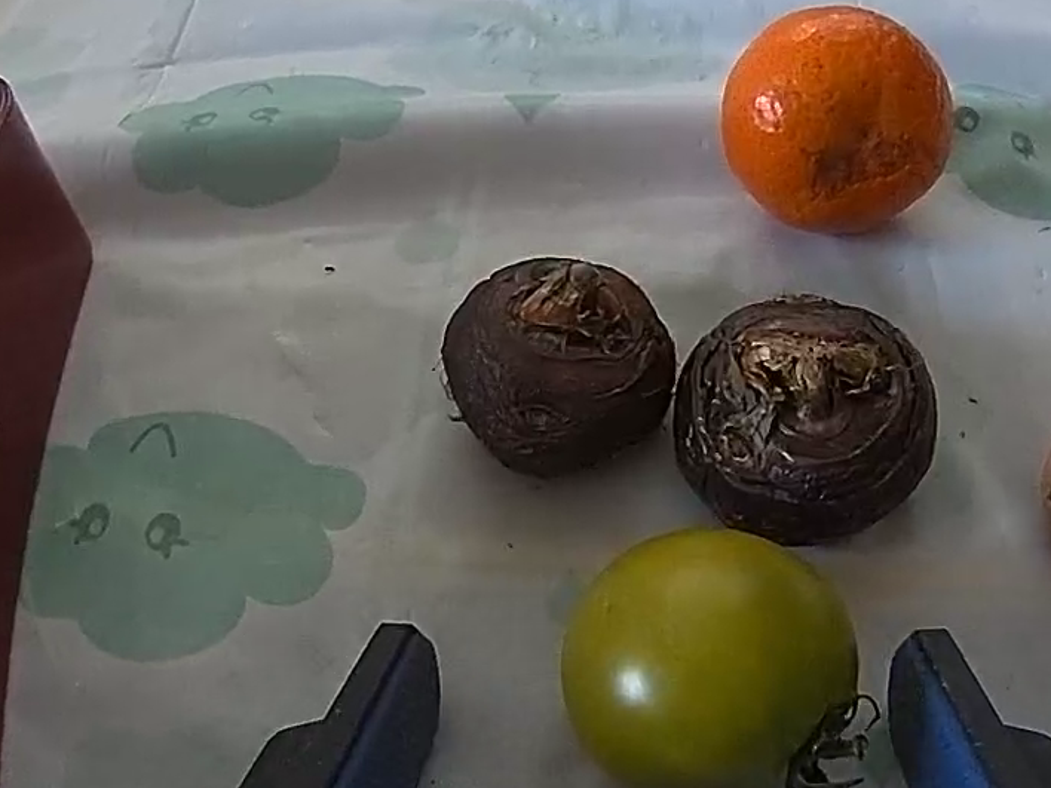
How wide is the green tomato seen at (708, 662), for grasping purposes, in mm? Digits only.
31
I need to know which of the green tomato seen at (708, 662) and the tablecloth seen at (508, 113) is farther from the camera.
tablecloth
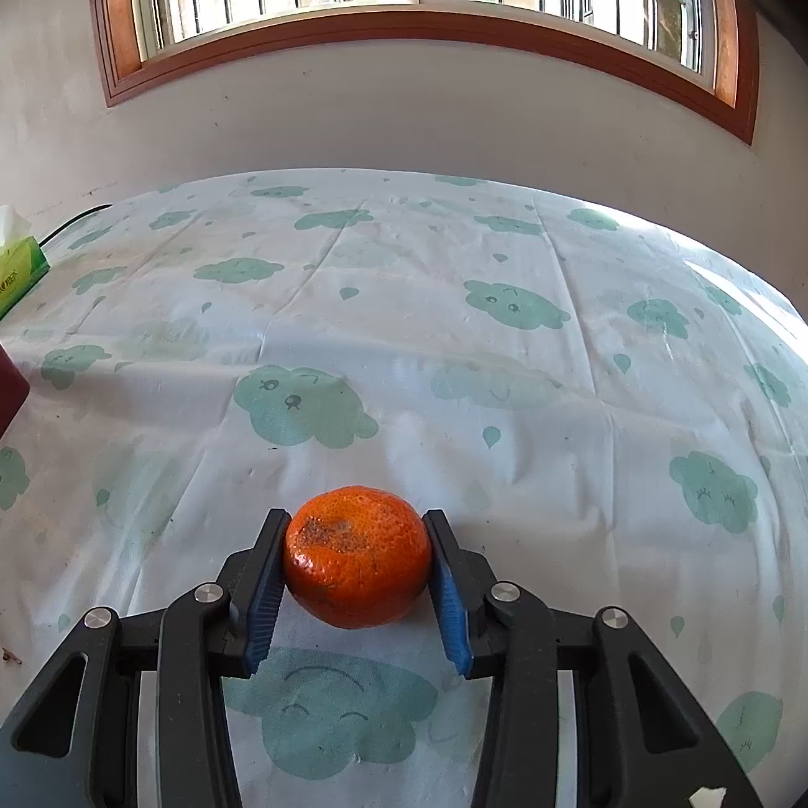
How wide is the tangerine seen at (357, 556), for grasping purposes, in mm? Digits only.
40
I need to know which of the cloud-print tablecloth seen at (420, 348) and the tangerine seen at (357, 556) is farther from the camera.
cloud-print tablecloth
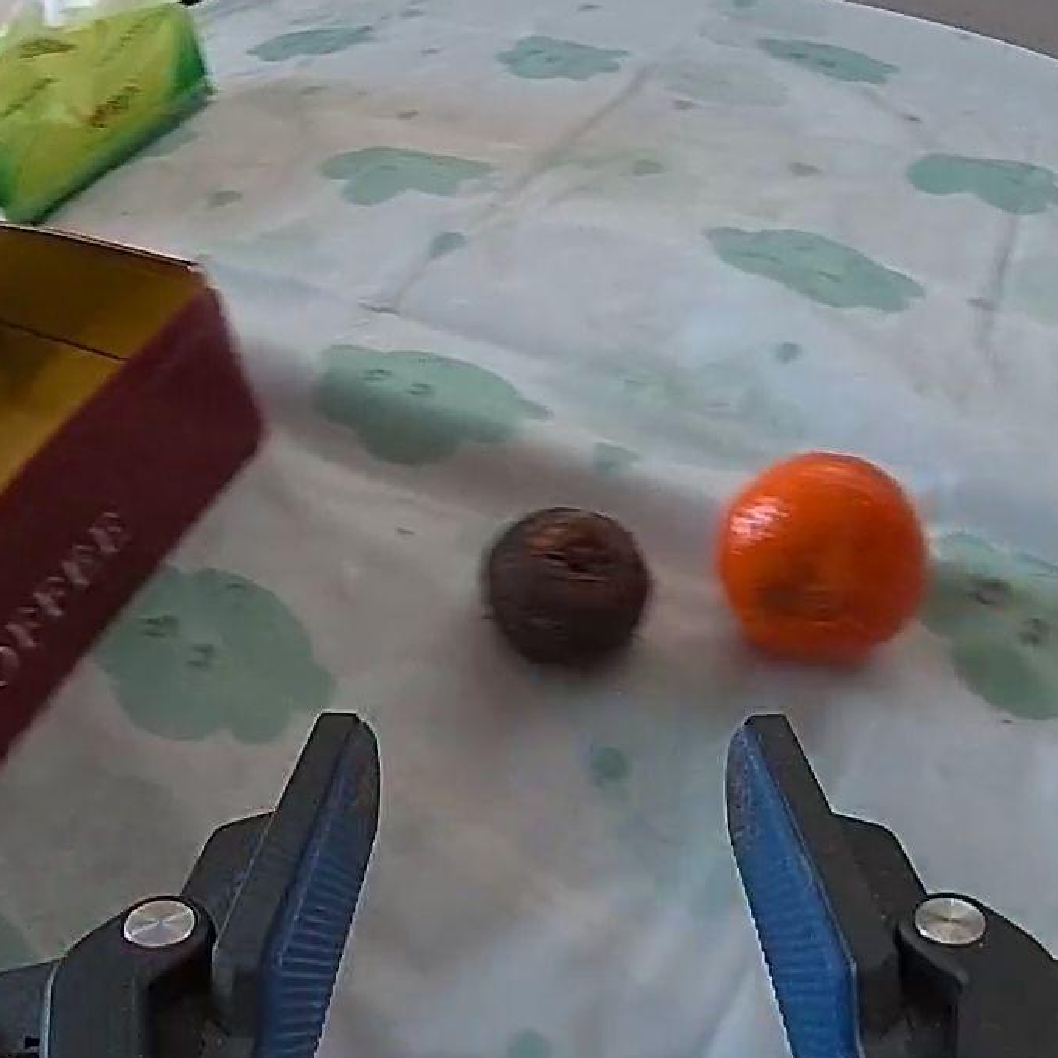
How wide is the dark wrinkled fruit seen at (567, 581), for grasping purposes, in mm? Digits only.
36
